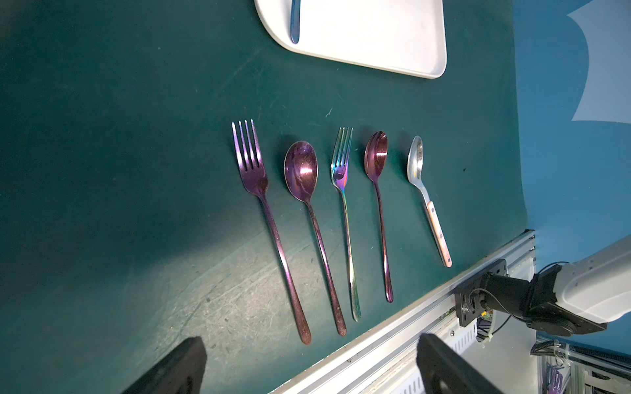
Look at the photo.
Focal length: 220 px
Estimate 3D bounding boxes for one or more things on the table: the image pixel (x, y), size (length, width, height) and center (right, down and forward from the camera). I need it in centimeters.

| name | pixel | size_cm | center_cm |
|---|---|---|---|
| purple metal spoon | [301, 169] | [17.9, 3.2, 1.8] | [-0.7, 4.0, 22.3] |
| purple metal spoon | [376, 151] | [20.8, 3.2, 1.8] | [8.7, 3.1, 28.2] |

